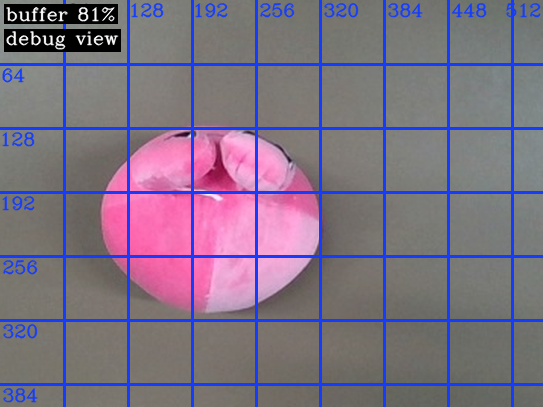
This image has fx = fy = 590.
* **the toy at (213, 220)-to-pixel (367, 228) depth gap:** 15.7 cm
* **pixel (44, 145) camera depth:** 54.7 cm
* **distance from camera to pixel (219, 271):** 44.1 cm
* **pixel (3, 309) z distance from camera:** 55.9 cm
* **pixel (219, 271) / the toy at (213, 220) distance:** 4.0 cm
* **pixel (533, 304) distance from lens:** 61.0 cm
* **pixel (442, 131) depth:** 58.3 cm
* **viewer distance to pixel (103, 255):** 56.4 cm
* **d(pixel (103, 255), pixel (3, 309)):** 11.7 cm
